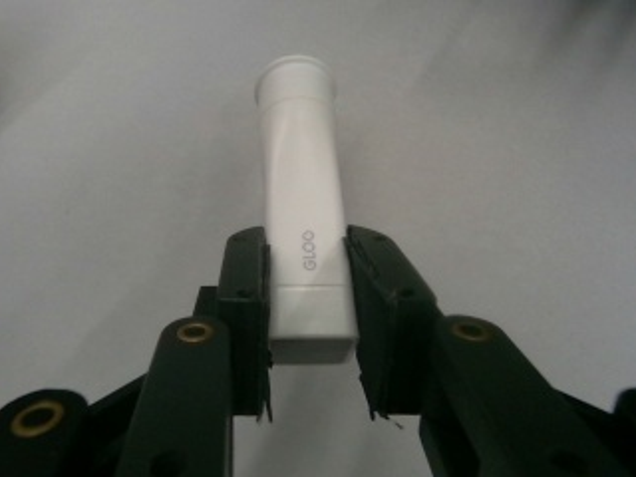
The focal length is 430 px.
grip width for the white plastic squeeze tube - 17 millimetres
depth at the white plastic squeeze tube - 84 millimetres
